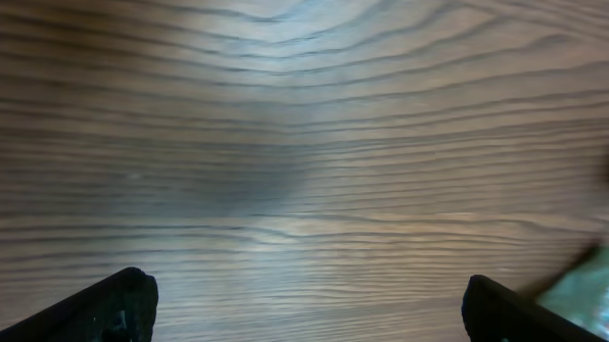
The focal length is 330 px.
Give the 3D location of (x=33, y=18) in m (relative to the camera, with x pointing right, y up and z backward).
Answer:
(-0.100, 0.056, -0.121)

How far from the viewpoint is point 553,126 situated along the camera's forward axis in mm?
216

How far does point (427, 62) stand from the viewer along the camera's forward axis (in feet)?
0.57

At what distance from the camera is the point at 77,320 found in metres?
0.07

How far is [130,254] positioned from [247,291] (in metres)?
0.07

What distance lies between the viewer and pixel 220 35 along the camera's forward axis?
0.14 meters

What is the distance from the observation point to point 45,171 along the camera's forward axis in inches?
5.55

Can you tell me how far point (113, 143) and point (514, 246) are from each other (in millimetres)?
276

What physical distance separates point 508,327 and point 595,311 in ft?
0.91

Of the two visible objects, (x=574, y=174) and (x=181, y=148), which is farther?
(x=574, y=174)

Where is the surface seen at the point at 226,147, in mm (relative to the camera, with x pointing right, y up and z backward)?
(-37, 11, -159)

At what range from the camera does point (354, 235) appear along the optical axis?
20.2cm

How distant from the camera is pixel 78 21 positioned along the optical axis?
12.5cm

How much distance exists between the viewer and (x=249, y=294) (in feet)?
0.65

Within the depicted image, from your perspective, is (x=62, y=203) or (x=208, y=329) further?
(x=208, y=329)

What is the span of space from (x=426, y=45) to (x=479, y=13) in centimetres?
3.4

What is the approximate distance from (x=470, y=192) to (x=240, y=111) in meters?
0.16

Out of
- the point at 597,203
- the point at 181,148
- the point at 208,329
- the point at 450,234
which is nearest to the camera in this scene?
the point at 181,148

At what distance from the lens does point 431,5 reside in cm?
16.2

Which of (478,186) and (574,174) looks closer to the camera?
(478,186)

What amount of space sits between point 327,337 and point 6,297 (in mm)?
183

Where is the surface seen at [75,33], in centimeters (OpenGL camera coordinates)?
(-8.8, 5.3, -12.6)

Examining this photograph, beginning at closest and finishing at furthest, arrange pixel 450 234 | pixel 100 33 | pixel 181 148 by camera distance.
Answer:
pixel 100 33, pixel 181 148, pixel 450 234
